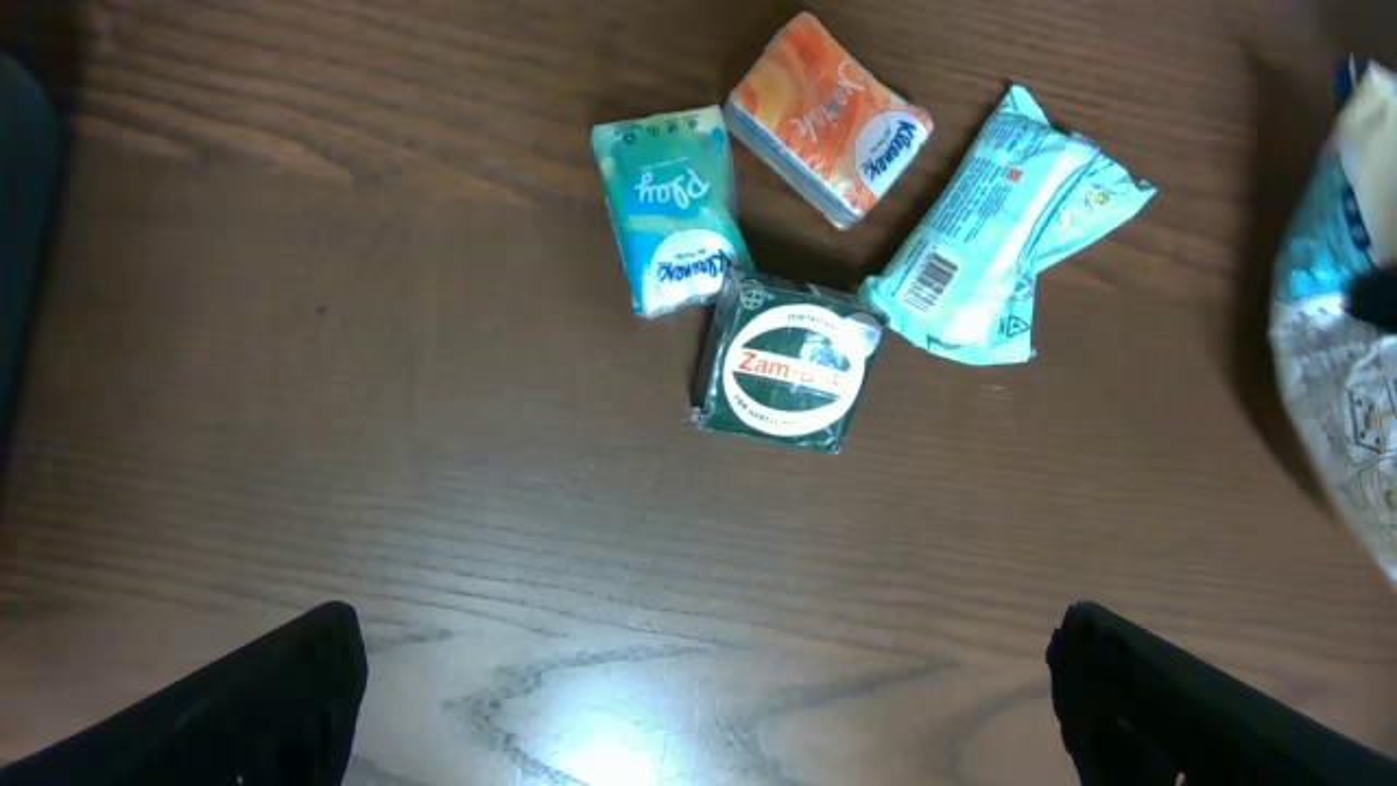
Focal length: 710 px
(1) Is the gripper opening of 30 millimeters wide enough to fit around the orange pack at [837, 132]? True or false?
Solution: false
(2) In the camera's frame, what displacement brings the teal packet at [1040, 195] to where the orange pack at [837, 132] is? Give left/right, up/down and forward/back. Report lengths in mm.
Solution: left by 85, up by 23, back by 6
